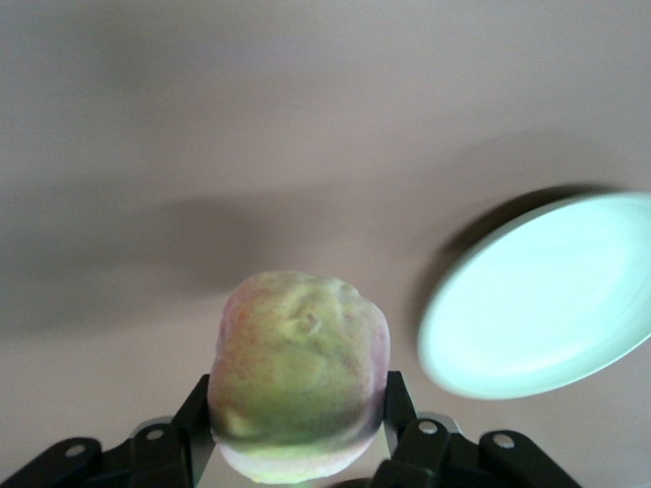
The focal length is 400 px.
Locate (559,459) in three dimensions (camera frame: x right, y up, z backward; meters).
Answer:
(0.320, -0.294, -0.537)

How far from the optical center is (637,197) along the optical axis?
0.263m

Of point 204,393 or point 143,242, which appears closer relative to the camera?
point 204,393

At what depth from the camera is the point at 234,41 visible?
0.641 ft

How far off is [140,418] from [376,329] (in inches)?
12.58

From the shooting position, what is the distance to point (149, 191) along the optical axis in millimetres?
237

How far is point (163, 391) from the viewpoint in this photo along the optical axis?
347 millimetres

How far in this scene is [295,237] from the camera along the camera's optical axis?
26.9 cm

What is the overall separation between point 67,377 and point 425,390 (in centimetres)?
32.5

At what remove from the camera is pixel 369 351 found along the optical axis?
0.140 metres

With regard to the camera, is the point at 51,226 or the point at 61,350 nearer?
the point at 51,226

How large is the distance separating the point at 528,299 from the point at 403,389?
0.763 ft

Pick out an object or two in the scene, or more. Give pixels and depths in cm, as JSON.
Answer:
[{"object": "peach", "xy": [300, 371], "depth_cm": 12.3}, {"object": "green plate", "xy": [544, 299], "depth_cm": 32.8}]

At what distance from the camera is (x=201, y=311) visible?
29.8 centimetres

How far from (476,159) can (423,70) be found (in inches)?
2.72

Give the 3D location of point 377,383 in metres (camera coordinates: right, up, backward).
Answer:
(0.018, -0.049, -0.140)

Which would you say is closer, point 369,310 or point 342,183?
point 369,310

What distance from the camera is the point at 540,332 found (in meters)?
0.354
